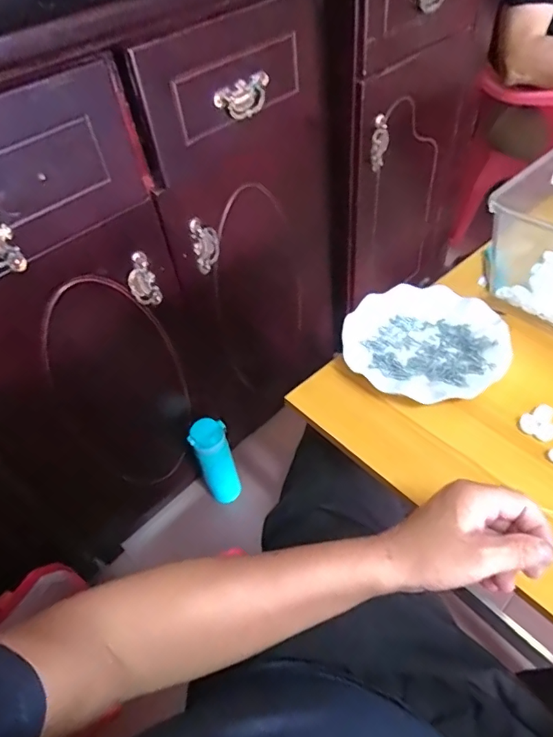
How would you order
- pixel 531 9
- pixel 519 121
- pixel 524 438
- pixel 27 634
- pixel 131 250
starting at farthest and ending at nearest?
1. pixel 519 121
2. pixel 531 9
3. pixel 131 250
4. pixel 524 438
5. pixel 27 634

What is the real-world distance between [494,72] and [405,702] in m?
1.244

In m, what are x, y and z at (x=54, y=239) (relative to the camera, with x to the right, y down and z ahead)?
(-0.252, -0.146, 0.555)

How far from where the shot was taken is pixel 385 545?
1.220 feet

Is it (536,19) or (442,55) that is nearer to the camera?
(442,55)

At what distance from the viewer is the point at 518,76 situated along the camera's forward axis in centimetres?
106.2

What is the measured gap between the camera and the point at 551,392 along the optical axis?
526 millimetres

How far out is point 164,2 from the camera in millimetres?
514

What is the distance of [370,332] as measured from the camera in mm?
600

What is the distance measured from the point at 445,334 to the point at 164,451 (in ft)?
1.859

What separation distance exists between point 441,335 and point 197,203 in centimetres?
37.4

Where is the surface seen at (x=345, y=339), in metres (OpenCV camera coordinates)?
(0.082, -0.034, 0.583)

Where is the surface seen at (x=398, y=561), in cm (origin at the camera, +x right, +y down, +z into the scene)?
(9.0, 14.2, 36.0)

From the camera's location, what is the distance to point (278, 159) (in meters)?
0.733

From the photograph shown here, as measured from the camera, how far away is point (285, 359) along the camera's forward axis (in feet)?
3.215

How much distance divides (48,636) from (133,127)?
51.3cm

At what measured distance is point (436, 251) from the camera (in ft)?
3.928

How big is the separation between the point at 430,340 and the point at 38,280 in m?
0.472

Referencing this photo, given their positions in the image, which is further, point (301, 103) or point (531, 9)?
point (531, 9)

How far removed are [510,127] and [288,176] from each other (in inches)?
31.25

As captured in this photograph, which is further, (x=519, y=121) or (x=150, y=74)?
(x=519, y=121)

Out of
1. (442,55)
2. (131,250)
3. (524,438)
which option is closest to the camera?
(524,438)

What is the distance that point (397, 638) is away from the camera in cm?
43.1
